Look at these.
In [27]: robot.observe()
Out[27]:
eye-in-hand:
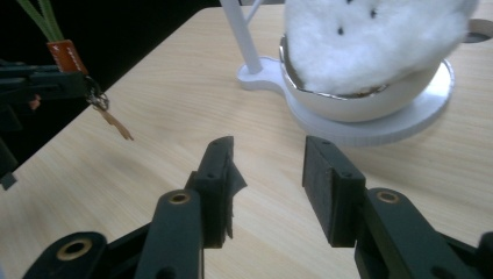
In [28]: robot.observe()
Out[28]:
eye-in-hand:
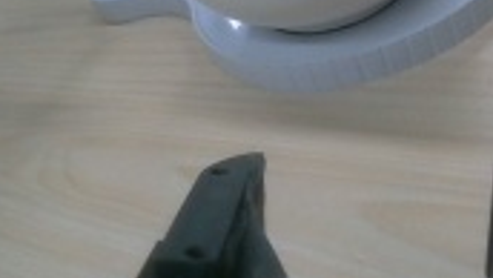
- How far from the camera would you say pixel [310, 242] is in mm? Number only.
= 210
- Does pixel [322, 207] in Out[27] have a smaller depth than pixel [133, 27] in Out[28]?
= yes
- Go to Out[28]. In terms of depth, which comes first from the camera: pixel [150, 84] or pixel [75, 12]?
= pixel [150, 84]
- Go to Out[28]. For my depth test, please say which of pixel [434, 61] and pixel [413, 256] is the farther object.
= pixel [434, 61]
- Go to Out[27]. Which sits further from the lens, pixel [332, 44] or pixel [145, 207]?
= pixel [145, 207]
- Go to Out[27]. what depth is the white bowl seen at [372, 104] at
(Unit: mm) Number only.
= 198
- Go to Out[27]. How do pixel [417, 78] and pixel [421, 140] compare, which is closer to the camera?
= pixel [417, 78]
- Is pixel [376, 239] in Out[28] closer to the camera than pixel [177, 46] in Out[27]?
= yes
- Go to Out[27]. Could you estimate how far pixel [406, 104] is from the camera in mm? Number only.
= 207
